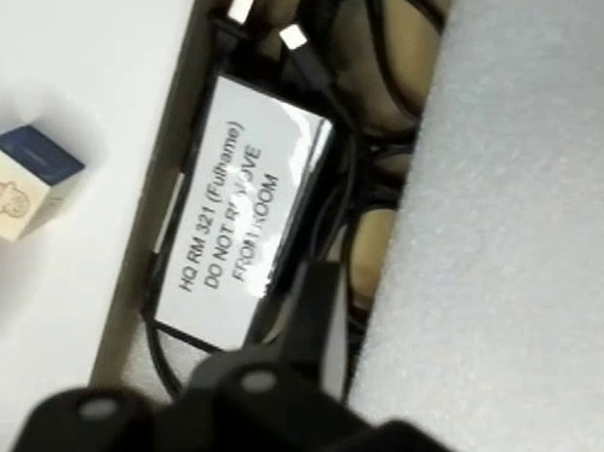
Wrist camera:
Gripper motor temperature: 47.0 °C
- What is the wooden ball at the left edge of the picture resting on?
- It isn't a ball but a block, and it is resting on a white surface.
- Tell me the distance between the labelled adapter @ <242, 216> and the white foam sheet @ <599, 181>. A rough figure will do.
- about 13 centimeters
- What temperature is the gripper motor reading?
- The gripper motor is reading 47.0 °C.
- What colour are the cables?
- The cables are black.
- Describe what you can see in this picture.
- A black gripper reaches over an open box holding a labelled black device and tangled cables, with a sheet of foam on the right and a small block on a white surface to the left.
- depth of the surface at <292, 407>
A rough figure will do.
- about 11 centimeters
